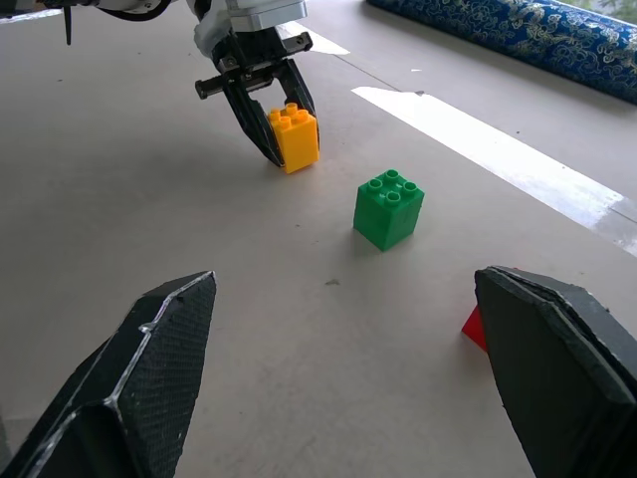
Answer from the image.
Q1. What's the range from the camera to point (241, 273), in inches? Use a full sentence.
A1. Measured from the camera, point (241, 273) is 9.8in away.

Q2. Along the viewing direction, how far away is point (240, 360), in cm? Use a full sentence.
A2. The estimated depth of point (240, 360) from the camera is 21.0cm.

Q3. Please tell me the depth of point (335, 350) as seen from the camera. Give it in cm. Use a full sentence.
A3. The estimated depth of point (335, 350) from the camera is 21.5cm.

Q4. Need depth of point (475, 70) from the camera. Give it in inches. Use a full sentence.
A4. Relative to the camera, point (475, 70) sits at a depth of 16.6in.

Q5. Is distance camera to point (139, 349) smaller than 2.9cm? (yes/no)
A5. No.

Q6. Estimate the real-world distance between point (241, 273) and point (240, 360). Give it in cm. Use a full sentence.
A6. The distance from point (241, 273) to point (240, 360) is 5.8cm.

